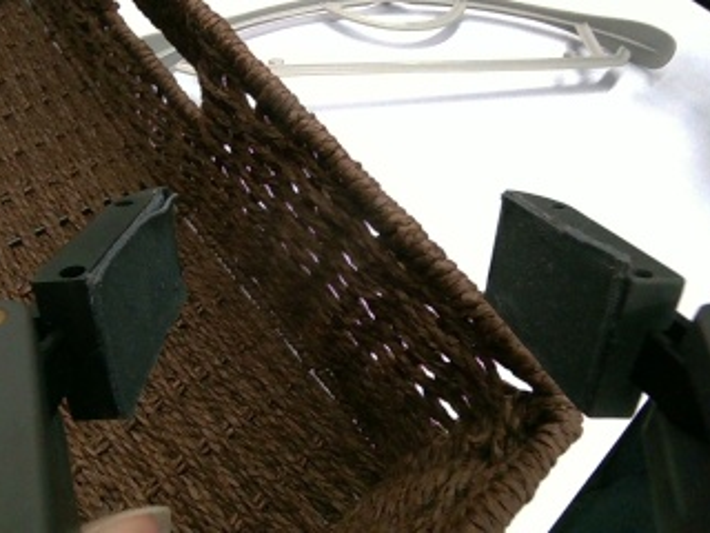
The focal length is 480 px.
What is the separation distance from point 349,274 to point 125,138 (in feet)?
0.57

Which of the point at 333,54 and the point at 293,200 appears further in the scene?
the point at 333,54

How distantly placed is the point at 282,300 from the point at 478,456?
0.11 metres

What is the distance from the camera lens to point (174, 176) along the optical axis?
0.23 m

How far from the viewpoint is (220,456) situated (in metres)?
0.19

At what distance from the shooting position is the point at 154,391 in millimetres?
197

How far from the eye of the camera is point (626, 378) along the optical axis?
0.09 metres

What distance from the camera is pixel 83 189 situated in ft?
0.77

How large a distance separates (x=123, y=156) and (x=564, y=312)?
0.773ft

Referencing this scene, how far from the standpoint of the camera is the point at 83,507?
17.0cm

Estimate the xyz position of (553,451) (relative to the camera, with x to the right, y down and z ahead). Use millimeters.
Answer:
(43, 40, 108)

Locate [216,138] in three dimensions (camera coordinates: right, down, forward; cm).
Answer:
(-5.4, -4.9, 18.1)

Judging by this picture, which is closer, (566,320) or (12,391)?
(12,391)

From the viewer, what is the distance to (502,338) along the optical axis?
108 mm

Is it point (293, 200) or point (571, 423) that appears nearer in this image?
point (571, 423)

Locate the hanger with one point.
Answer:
[460, 45]

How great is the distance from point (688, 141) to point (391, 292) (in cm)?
36.3

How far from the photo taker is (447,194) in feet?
0.98
